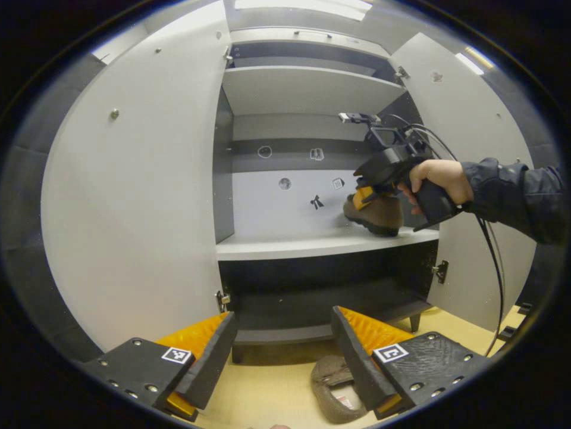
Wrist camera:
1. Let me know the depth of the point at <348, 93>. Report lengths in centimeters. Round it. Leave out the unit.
42
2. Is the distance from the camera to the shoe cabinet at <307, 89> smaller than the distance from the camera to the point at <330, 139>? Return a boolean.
True
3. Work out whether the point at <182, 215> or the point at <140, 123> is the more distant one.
point at <182, 215>
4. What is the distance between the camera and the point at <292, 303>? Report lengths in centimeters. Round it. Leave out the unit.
35
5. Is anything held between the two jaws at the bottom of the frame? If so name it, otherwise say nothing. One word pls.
Nothing
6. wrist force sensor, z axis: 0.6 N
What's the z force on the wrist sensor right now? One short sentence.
The wrist sensor reads 0.6 N along z.
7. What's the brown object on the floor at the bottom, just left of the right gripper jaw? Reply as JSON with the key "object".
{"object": "shoe"}
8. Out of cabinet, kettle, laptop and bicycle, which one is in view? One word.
Cabinet
